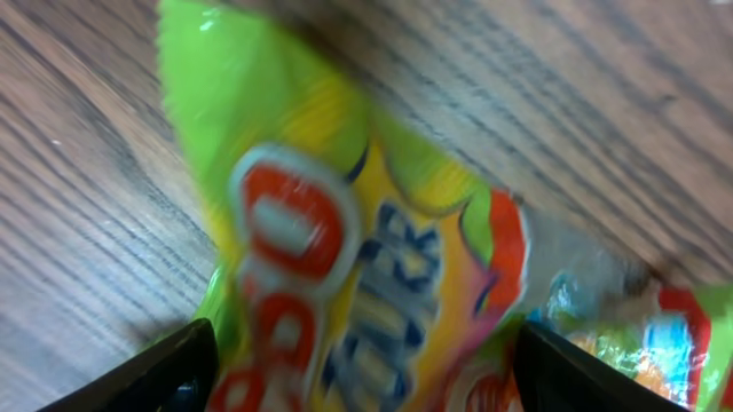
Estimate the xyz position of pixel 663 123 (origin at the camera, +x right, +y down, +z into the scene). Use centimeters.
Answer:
(8.2, -2.2, 10.0)

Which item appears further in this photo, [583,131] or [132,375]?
[583,131]

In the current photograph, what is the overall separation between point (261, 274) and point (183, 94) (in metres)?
0.05

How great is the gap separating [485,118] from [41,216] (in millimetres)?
123

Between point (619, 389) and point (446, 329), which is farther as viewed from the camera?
point (446, 329)

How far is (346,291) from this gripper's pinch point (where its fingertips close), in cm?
1.3

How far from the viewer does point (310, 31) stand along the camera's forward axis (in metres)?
0.09

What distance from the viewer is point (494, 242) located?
0.10 metres

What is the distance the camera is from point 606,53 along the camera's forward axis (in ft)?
0.31

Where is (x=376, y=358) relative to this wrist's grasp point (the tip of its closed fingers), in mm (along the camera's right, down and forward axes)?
(4, 7, 7)

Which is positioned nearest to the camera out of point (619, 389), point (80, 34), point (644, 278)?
point (619, 389)

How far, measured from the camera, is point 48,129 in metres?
0.10

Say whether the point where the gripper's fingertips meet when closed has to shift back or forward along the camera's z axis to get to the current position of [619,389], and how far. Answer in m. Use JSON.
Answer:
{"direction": "back", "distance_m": 0.034}

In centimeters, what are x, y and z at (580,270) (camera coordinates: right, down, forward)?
(6.5, 2.0, 11.0)

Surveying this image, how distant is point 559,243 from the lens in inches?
4.23

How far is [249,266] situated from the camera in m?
0.10

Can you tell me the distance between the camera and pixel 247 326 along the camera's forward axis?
9.8 cm

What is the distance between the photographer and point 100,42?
90mm

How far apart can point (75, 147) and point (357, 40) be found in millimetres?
78

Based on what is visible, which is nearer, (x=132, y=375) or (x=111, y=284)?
(x=132, y=375)

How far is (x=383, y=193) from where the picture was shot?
97mm

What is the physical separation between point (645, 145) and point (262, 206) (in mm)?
105

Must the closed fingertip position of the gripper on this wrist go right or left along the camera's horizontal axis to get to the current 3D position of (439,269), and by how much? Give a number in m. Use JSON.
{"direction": "right", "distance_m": 0.021}

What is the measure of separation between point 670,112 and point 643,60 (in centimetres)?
1.7

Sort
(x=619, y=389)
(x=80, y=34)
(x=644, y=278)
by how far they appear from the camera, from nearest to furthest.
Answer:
(x=619, y=389) → (x=80, y=34) → (x=644, y=278)

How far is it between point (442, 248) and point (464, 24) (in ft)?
0.19

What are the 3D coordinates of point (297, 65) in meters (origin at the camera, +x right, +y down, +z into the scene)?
(-0.016, -0.034, 0.090)
